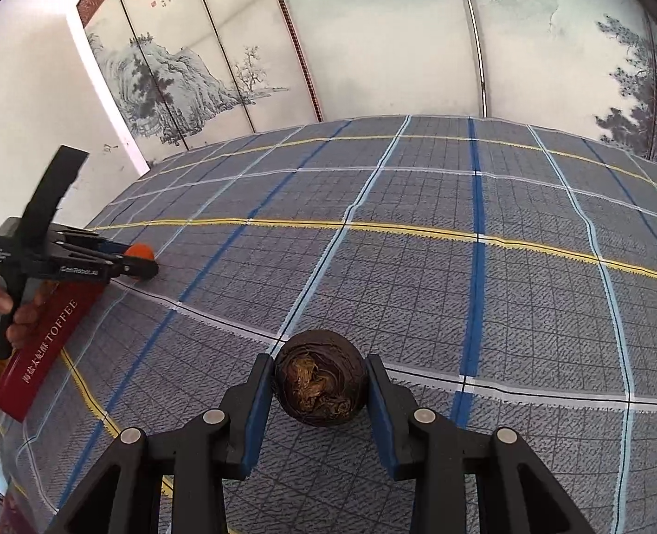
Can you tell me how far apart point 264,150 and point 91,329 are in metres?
0.378

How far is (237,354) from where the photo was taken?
0.518ft

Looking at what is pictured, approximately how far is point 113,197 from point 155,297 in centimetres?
185.6

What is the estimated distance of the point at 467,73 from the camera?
544 millimetres

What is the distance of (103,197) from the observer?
140.8 centimetres

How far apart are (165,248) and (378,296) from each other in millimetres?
247

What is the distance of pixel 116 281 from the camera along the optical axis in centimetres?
26.9

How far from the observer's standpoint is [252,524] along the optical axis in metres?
0.085

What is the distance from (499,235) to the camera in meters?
0.180

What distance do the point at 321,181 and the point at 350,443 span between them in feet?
0.839

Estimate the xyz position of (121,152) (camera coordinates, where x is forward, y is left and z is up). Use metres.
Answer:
(1.459, 1.387, 0.821)

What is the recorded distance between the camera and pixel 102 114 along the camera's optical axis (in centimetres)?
124.1

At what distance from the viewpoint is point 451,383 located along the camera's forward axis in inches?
4.62

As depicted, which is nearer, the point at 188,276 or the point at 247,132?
the point at 188,276

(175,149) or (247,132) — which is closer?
(247,132)

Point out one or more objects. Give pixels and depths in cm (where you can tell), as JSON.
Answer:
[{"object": "dark brown round fruit", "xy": [319, 384], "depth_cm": 9.4}, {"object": "orange fruit", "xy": [140, 250], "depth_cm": 24.3}, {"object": "red toffee box", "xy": [48, 345]}, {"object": "painted folding screen", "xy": [365, 43]}, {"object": "tablecloth", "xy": [412, 275], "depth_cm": 17.3}]

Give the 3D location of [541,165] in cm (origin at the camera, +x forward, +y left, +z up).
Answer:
(24.2, -24.0, 11.9)

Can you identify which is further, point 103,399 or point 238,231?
point 238,231
